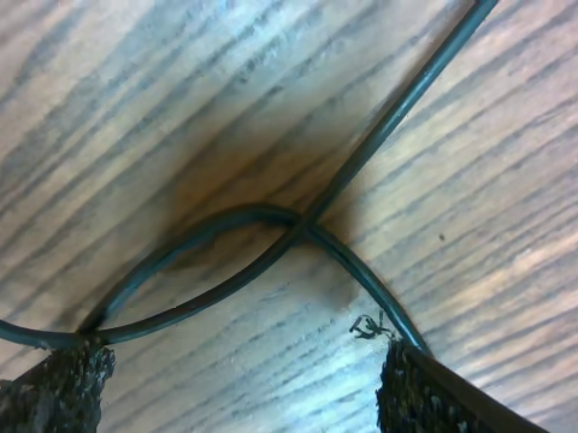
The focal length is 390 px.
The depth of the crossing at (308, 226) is 4 in.
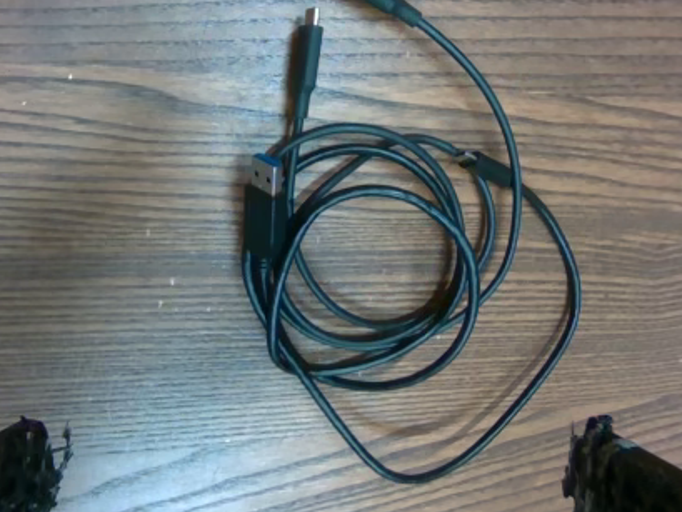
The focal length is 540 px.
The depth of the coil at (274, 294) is 9 in.
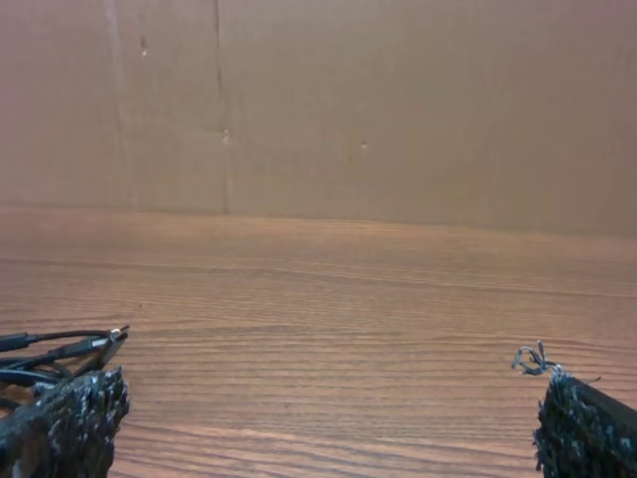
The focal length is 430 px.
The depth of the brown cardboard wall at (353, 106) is 23 in.
